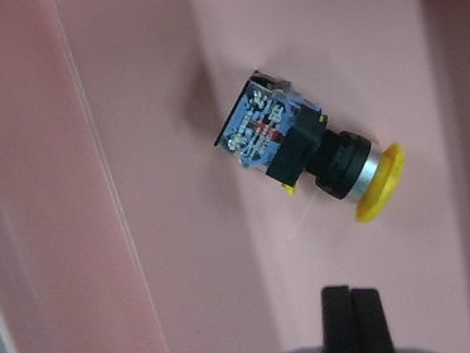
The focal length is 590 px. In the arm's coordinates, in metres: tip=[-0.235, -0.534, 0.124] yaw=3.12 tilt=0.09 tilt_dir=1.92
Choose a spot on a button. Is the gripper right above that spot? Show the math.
Button: at (310, 151)
Going straight down, the gripper lands at: (324, 187)
Gap right in the picture: about -0.008 m
Gap up in the picture: about 0.026 m
Picture right, in the arm's axes = (cos(yaw), sin(yaw)) = (cos(3.12), sin(3.12)) = (-1.000, 0.022)
Picture up, in the arm's axes = (-sin(yaw), cos(yaw)) = (-0.022, -1.000)
Move = gap right * picture right + gap up * picture up = -0.008 * (-1.000, 0.022) + 0.026 * (-0.022, -1.000) = (0.007, -0.026) m
New position = tip + move = (-0.235, -0.534) + (0.007, -0.026) = (-0.228, -0.560) m
Distance to move = sqrt(0.007^2 + (-0.026)^2) = 0.027 m
Lined up (within 0.02 m)? 0.027 >= 0.02, so no
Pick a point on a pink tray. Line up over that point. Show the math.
Pink tray: at (91, 62)
Going straight down, the gripper lands at: (324, 187)
Gap right in the picture: about -0.103 m
Gap up in the picture: about 0.063 m
Picture right, in the arm's axes = (cos(yaw), sin(yaw)) = (cos(3.12), sin(3.12)) = (-1.000, 0.022)
Picture up, in the arm's axes = (-sin(yaw), cos(yaw)) = (-0.022, -1.000)
Move = gap right * picture right + gap up * picture up = -0.103 * (-1.000, 0.022) + 0.063 * (-0.022, -1.000) = (0.102, -0.065) m
New position = tip + move = (-0.235, -0.534) + (0.102, -0.065) = (-0.133, -0.599) m
Distance to move = sqrt(0.102^2 + (-0.065)^2) = 0.121 m
Lined up before moving (within 0.02 m)? 0.121 >= 0.02, so no
